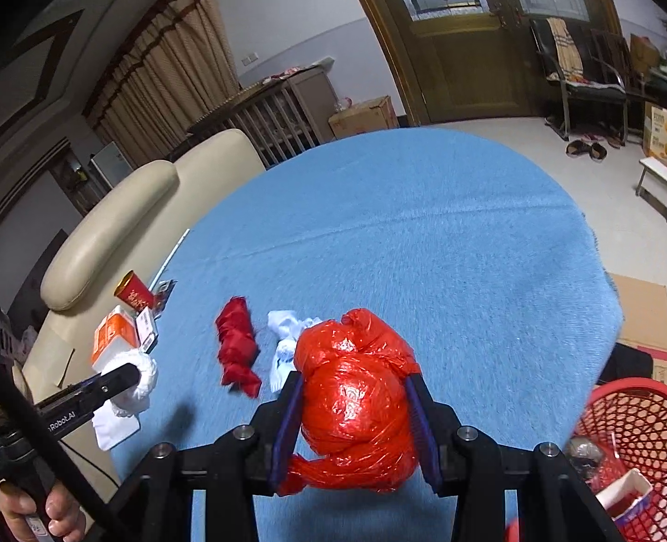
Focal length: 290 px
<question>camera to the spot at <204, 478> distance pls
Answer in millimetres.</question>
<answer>roughly 59 mm</answer>
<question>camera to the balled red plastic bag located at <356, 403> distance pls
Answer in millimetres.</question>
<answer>roughly 97 mm</answer>
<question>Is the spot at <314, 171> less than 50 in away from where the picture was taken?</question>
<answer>yes</answer>
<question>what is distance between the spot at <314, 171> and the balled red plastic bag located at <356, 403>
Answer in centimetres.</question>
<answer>roughly 57.3 cm</answer>
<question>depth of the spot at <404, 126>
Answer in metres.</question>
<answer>roughly 2.303 m</answer>
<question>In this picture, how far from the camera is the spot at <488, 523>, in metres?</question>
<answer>roughly 0.035 m</answer>
